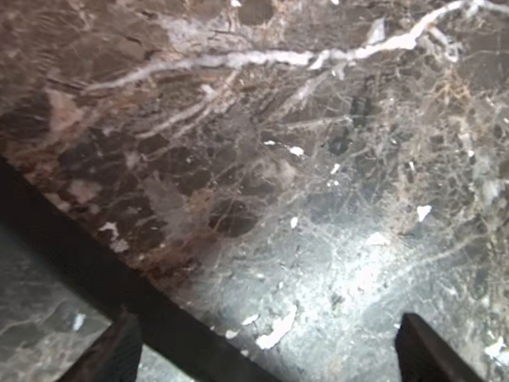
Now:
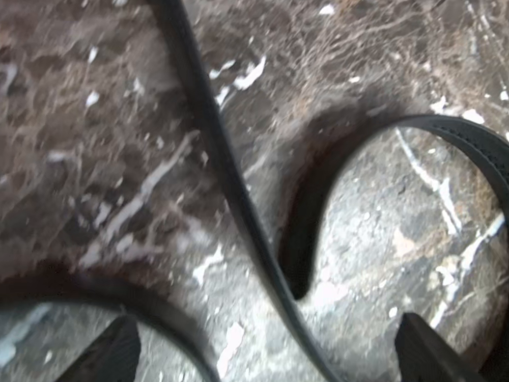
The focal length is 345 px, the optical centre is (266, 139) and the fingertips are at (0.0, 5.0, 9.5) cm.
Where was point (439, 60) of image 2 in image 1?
[499, 293]
